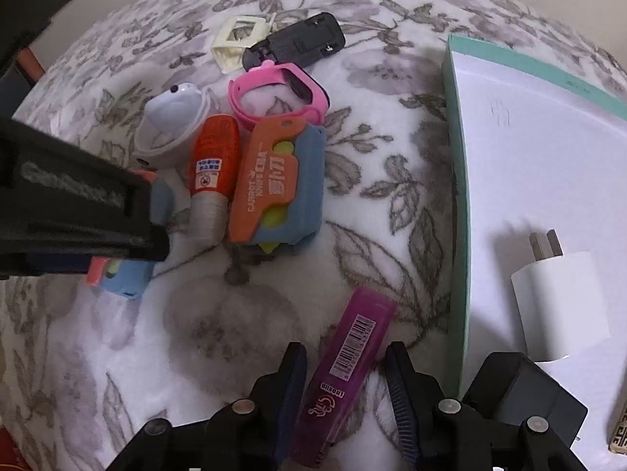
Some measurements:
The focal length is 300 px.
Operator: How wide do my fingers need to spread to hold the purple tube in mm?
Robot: 19
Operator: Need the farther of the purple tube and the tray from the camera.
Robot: tray
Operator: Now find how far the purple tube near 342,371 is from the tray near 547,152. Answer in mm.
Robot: 173
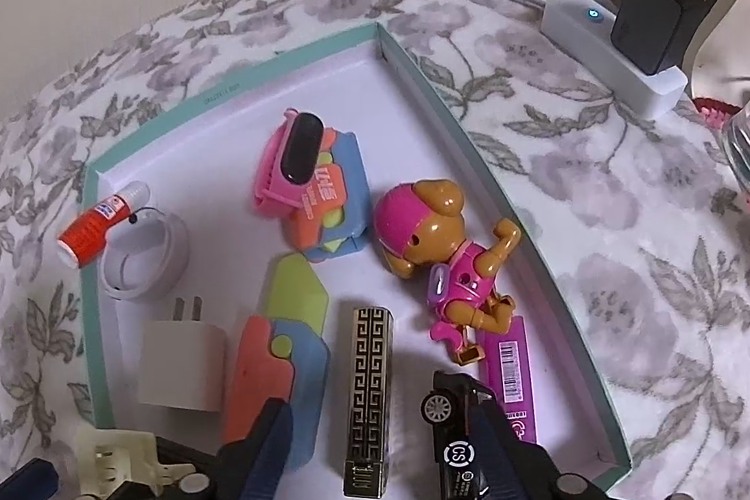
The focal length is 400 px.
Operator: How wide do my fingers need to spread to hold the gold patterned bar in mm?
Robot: 16
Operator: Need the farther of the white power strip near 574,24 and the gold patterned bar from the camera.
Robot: white power strip
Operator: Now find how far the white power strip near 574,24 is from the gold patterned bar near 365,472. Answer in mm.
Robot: 299
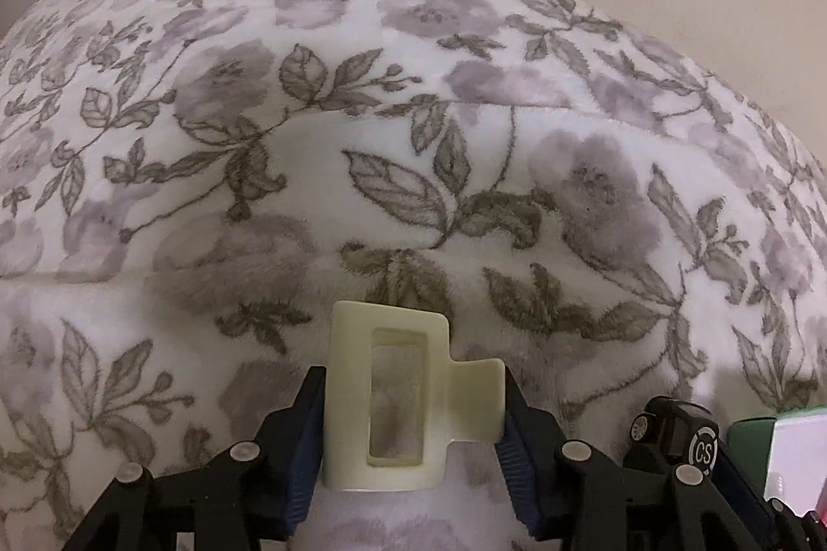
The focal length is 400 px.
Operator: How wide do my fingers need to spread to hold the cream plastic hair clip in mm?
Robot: 45
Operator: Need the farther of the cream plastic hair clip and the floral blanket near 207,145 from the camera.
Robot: floral blanket
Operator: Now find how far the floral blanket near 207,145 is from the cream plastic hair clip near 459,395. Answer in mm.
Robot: 159
